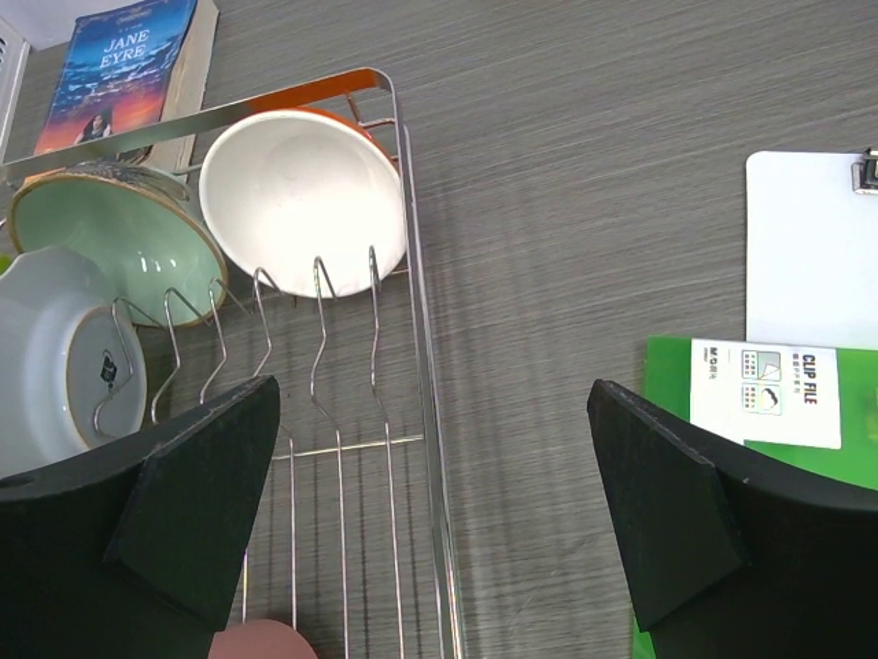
from the camera's view, the white clipboard near (812, 229) is, relative to the cream-white bowl near (299, 188), on the right.
Left/right direction to push the rack near (358, 614) to the white clipboard near (812, 229): right.
The rack near (358, 614) is the target; the vertical direction the white clipboard near (812, 229) needs to travel in the image is down.
Vertical direction in the photo, the cream-white bowl near (299, 188) to the rack near (358, 614): down.
